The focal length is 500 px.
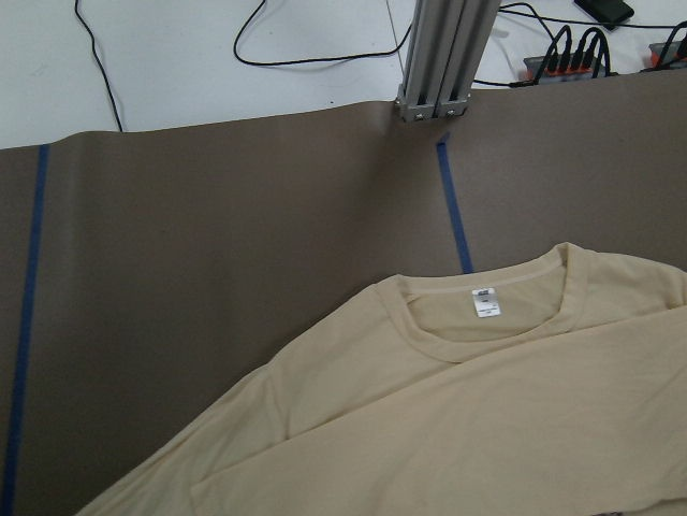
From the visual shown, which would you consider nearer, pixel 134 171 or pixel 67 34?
pixel 134 171

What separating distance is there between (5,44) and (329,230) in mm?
573

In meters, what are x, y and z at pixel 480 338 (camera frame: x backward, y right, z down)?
(-0.432, 0.118, 0.071)

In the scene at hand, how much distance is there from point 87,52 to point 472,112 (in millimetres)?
531

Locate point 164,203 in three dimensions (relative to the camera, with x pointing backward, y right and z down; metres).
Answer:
(-0.481, -0.174, -0.051)

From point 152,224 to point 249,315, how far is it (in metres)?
0.133

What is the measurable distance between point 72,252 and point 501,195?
1.348 feet

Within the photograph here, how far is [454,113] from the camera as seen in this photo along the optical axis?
0.502 m

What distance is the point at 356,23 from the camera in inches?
27.57

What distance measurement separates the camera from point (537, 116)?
20.28 inches

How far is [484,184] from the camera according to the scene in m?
0.487

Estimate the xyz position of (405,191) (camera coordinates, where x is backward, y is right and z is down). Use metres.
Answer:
(-0.484, 0.059, -0.063)

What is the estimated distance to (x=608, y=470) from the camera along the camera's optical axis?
39.4 centimetres

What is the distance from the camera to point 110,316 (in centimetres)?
44.1

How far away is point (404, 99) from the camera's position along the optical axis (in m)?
0.488

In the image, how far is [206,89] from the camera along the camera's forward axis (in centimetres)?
65.8

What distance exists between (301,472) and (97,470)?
0.163 meters

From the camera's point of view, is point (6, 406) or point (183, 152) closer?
point (6, 406)

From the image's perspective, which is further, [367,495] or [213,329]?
[213,329]

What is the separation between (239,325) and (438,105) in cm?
28.5

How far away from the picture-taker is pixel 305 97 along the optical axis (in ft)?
2.149

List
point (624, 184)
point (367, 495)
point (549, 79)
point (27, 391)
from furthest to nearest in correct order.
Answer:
1. point (549, 79)
2. point (624, 184)
3. point (27, 391)
4. point (367, 495)

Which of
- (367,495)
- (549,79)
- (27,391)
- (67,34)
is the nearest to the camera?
(367,495)
